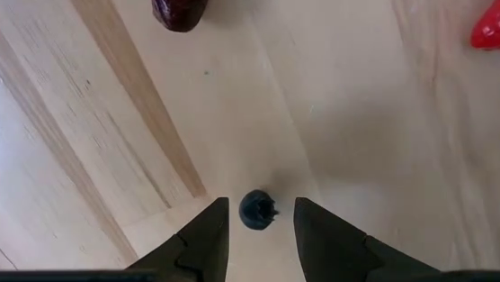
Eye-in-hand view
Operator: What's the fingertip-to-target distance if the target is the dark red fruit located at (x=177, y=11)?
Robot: 0.075 m
